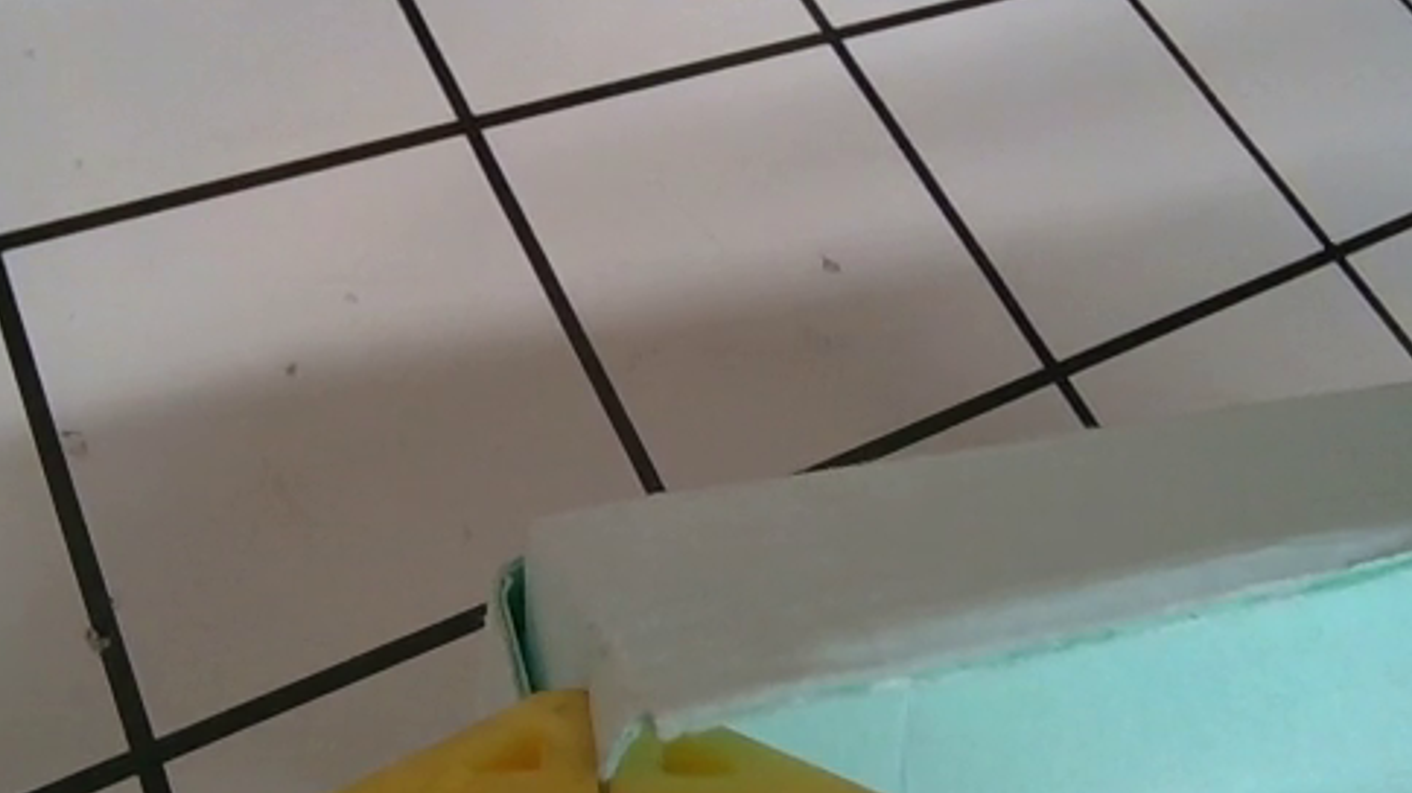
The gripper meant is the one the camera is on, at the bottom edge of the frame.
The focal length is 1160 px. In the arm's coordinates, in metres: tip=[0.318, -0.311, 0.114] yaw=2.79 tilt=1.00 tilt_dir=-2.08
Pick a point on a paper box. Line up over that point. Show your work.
Paper box: pixel (1051, 599)
Where the gripper would land: (595, 761)
Offset right in the picture ≈ 0.032 m
Offset up in the picture ≈ 0.011 m
Picture right, in the arm's axes = (cos(yaw), sin(yaw)) = (cos(2.79), sin(2.79)) = (-0.939, 0.344)
Picture up, in the arm's axes = (-sin(yaw), cos(yaw)) = (-0.344, -0.939)
Move = offset right · picture right + offset up · picture up = 0.032 · (-0.939, 0.344) + 0.011 · (-0.344, -0.939) = (-0.034, 0.001) m
Goal = tip + move = (0.318, -0.311) + (-0.034, 0.001) = (0.284, -0.310) m
Length of the move = √((-0.034)² + 0.001²) = 0.034 m
Lined up already (within 0.02 m)? 0.034 ≥ 0.02, so no
